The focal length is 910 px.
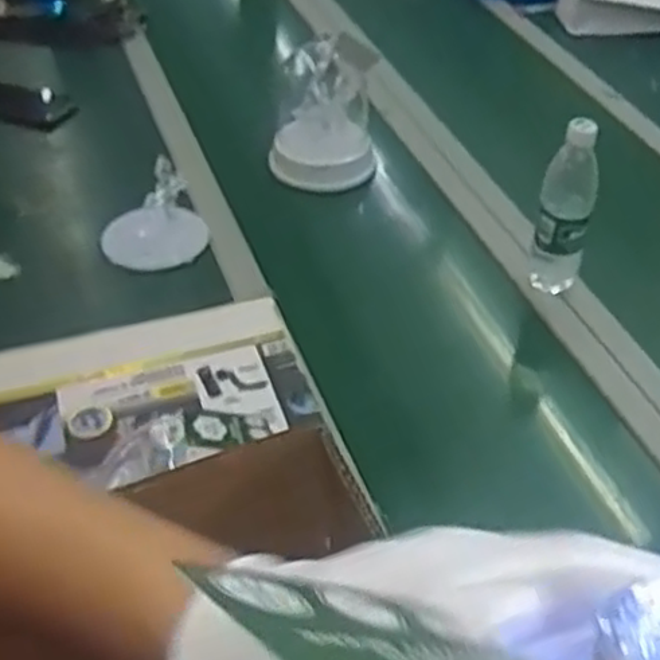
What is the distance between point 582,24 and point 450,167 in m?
0.553

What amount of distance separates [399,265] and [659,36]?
0.831 meters

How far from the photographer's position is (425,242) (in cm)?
129.0

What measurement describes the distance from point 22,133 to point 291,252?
0.451 metres

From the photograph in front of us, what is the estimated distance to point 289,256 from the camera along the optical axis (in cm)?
138.3

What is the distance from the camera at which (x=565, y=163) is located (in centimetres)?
102.9

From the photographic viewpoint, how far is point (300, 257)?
137.8 centimetres

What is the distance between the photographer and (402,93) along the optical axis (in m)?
1.301

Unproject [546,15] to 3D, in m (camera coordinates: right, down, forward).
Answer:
(0.436, -0.632, 1.771)

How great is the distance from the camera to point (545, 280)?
3.777 ft

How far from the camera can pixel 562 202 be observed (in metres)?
1.052

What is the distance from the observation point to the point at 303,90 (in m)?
1.315

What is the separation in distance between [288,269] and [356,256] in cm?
11.8

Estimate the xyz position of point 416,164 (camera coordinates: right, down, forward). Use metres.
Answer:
(0.133, -0.252, 1.365)

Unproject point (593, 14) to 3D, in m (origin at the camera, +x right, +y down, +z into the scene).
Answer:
(0.509, -0.610, 1.692)

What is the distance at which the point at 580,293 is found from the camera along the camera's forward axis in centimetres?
110.8
